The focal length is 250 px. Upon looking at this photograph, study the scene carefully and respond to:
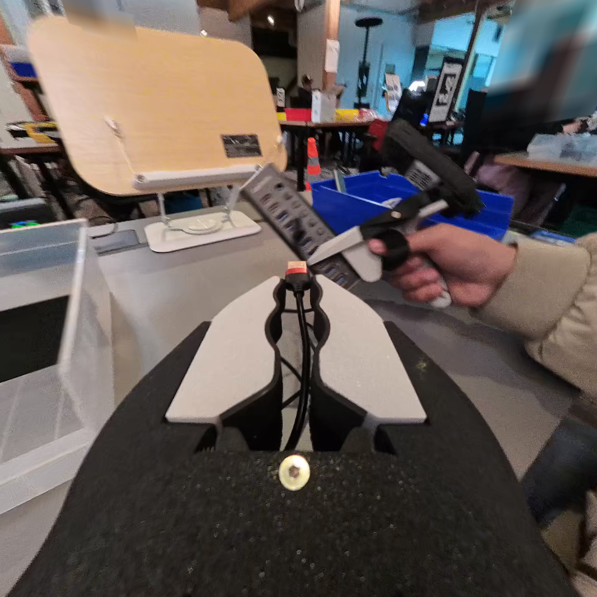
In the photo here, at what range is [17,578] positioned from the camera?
144 millimetres

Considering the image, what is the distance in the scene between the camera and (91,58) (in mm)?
356

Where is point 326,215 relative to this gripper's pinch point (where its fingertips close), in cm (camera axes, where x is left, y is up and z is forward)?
(-5.6, 15.0, 34.0)

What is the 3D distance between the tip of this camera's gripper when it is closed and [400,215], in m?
0.154

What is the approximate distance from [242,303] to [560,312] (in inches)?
11.06

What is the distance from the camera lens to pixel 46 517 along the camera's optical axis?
0.166m

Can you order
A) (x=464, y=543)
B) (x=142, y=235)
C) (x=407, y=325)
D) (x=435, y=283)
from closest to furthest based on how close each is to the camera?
(x=464, y=543) < (x=435, y=283) < (x=407, y=325) < (x=142, y=235)

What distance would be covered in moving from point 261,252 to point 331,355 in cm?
41.6

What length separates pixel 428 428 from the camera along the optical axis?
0.198 feet

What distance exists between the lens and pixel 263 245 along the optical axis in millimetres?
497

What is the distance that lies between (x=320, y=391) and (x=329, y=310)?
0.122ft

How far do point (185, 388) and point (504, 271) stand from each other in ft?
0.920

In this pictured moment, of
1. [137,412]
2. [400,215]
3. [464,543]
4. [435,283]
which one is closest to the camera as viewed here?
[464,543]

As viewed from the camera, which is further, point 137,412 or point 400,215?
point 400,215

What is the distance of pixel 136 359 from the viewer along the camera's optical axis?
10.65 inches

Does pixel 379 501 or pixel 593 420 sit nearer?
pixel 379 501

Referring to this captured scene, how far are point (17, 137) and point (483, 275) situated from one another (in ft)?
14.437

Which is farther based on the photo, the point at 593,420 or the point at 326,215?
the point at 326,215

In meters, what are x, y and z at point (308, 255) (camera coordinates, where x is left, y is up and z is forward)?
(-0.011, 0.047, 0.276)

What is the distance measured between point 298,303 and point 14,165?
10.200 ft

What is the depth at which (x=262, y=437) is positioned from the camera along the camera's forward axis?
0.203 meters

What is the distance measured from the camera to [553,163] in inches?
46.44

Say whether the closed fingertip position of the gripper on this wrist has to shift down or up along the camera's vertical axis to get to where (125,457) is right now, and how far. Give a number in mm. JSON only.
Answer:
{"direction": "down", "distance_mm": 45}

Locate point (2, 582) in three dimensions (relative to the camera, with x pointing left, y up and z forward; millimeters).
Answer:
(169, -162, 143)

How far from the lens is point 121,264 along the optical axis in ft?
1.427

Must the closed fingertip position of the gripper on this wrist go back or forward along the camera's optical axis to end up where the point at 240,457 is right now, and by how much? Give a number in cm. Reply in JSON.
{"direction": "back", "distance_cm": 9.2}

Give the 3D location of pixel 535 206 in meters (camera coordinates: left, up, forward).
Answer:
(-1.503, 0.585, 1.590)
